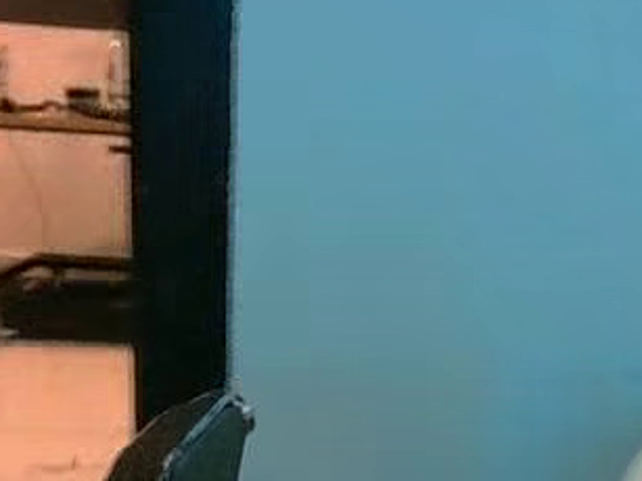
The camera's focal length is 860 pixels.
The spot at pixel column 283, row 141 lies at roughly 265 millimeters from the camera.
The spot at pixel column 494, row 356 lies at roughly 268 millimeters from the camera.
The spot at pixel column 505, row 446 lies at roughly 270 millimeters from the camera.
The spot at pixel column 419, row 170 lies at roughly 266 millimeters from the camera.
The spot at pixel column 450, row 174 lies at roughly 265 millimeters from the camera.
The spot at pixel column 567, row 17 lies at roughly 257 millimeters from the camera.
